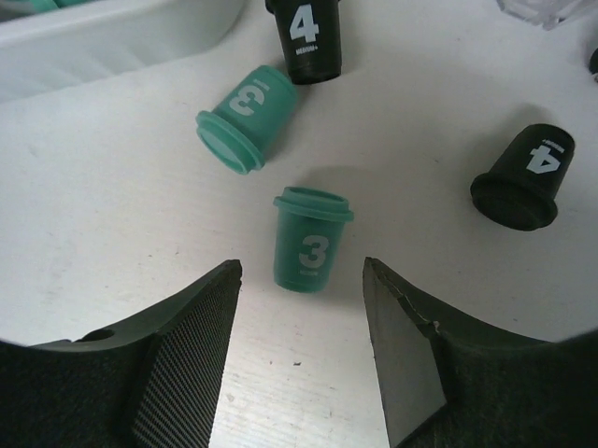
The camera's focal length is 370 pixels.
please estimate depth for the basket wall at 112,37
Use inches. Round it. Depth: 5 inches.
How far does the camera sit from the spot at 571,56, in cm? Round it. It's 18 centimetres away.
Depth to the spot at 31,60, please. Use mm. 140 millimetres or so.
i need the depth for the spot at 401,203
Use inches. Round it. Estimated at 7 inches.
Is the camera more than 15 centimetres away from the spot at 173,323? No.
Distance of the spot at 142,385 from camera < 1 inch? No.
